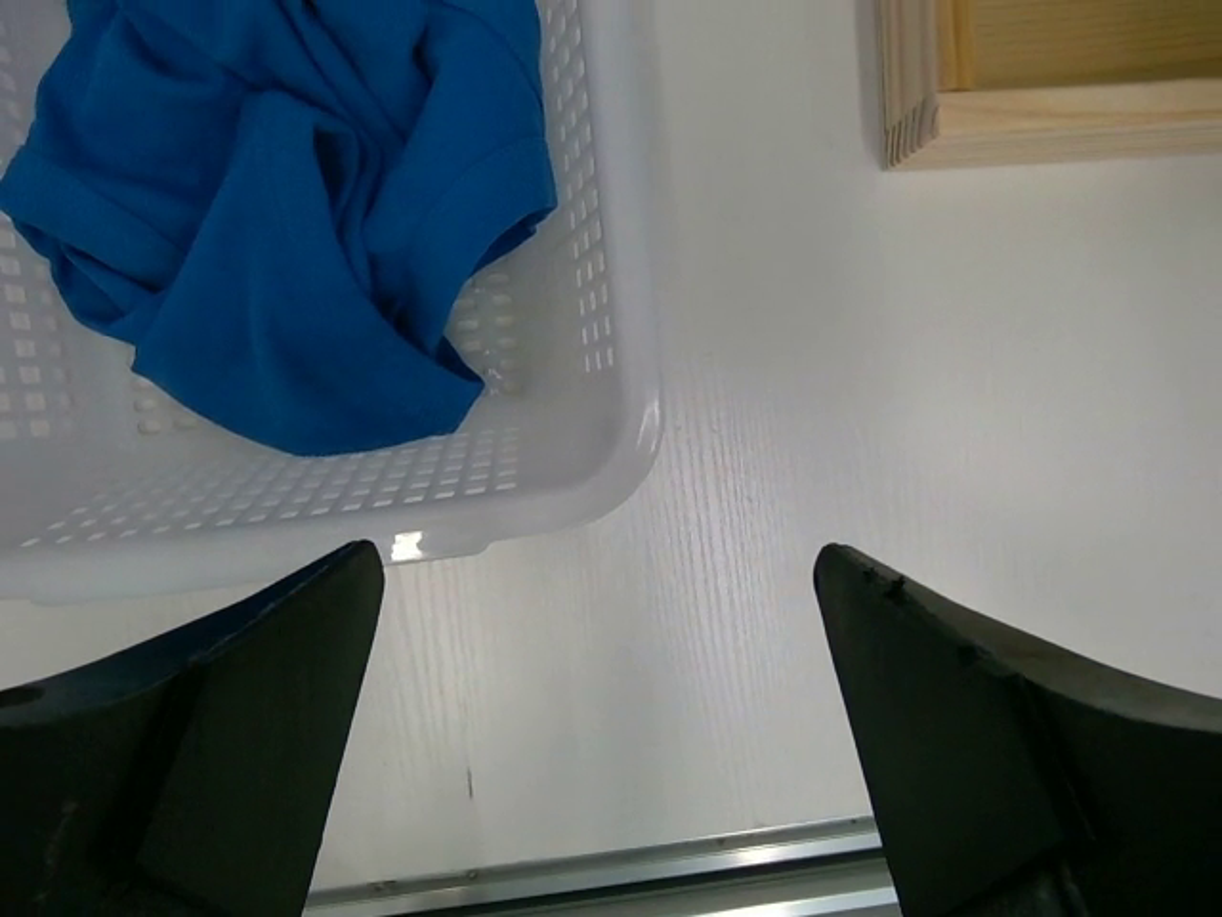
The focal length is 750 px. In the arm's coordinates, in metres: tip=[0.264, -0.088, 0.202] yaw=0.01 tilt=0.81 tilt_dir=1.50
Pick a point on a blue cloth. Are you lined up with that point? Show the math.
Blue cloth: pixel (260, 190)
Where the gripper would land if it went straight down: (583, 510)
Error right in the image ≈ -0.114 m
Error up in the image ≈ 0.109 m
Image right, in the arm's axes = (cos(yaw), sin(yaw)) = (cos(0.01), sin(0.01)) = (1.000, 0.010)
Image up, in the arm's axes = (-sin(yaw), cos(yaw)) = (-0.010, 1.000)
Move = error right × image right + error up × image up = -0.114 × (1.000, 0.010) + 0.109 × (-0.010, 1.000) = (-0.115, 0.108) m
Goal = tip + move = (0.264, -0.088) + (-0.115, 0.108) = (0.149, 0.020) m
Length of the move = √((-0.115)² + 0.108²) = 0.158 m
Lined up (within 0.02 m)? 0.158 ≥ 0.02, so no
